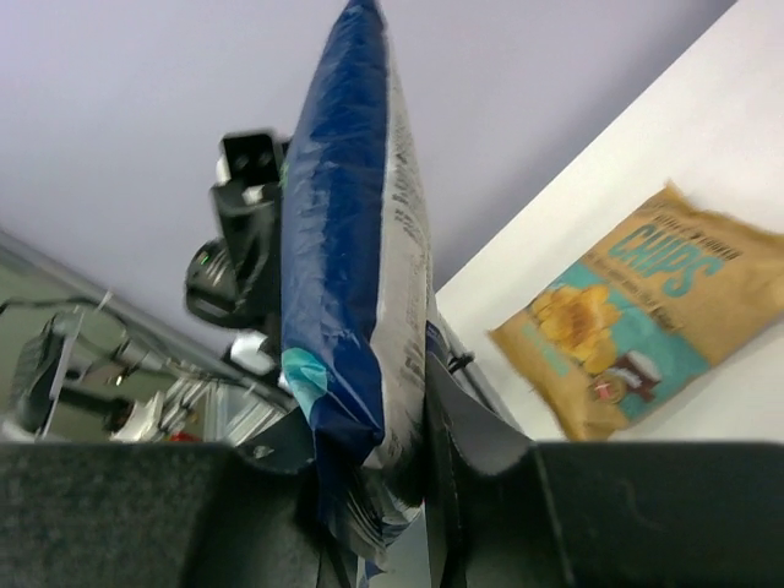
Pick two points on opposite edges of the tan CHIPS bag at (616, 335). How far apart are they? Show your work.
Actual size ≈ 24.8 cm
Endpoints: (542, 395), (751, 227)
Size in pixels = √((751 − 542)² + (395 − 227)²) = 268 px
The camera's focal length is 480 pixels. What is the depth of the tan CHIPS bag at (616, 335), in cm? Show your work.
Depth = focal length × actual size / size in pixels = 480 × 24.8 / 268 = 44.4 cm
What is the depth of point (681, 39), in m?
0.758
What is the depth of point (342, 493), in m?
0.082
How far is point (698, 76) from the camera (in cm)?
67.0
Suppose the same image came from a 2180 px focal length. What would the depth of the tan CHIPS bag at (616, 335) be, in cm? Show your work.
Depth = focal length × actual size / size in pixels = 2180 × 24.8 / 268 = 201.7 cm
